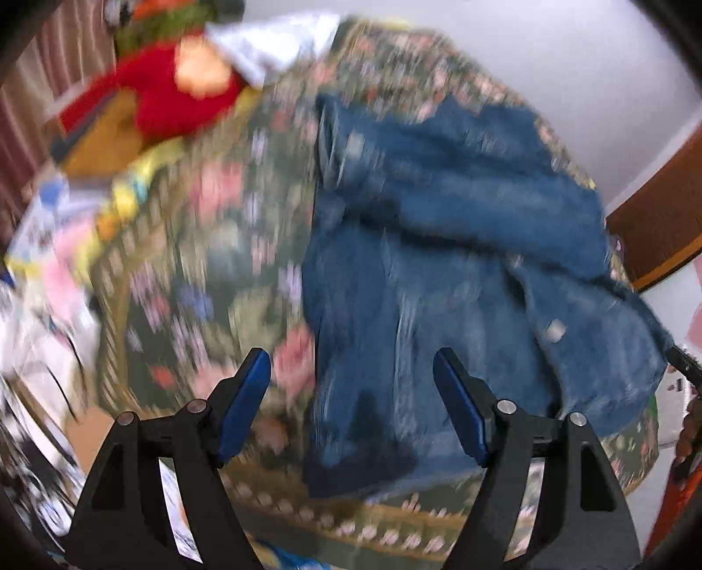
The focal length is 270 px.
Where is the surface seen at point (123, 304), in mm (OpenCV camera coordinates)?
(-168, 16, 145)

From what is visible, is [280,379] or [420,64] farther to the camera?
[420,64]

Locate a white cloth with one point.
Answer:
(272, 44)

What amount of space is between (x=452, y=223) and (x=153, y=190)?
0.967 ft

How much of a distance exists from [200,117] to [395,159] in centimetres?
29.3

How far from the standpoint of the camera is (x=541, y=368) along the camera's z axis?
19.4 cm

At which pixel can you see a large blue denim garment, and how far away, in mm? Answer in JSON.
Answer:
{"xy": [438, 245], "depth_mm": 247}

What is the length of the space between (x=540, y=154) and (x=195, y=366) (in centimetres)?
54.4

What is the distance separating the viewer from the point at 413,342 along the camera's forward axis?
20.7cm

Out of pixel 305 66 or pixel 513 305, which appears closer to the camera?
pixel 513 305

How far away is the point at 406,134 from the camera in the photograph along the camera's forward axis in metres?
0.295

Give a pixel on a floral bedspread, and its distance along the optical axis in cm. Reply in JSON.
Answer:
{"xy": [210, 245], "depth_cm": 17.2}

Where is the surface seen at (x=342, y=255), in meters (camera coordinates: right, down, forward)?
(-0.007, -0.022, 0.214)

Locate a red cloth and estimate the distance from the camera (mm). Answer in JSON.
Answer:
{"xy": [166, 101], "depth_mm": 253}

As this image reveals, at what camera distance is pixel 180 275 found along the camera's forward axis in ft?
0.528

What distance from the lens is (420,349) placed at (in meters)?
0.204

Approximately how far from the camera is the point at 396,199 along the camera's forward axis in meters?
0.254

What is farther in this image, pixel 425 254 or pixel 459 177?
pixel 459 177

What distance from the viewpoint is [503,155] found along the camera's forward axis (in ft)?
1.052

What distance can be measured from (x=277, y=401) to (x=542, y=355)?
0.235 meters

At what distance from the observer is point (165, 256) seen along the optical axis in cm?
16.1
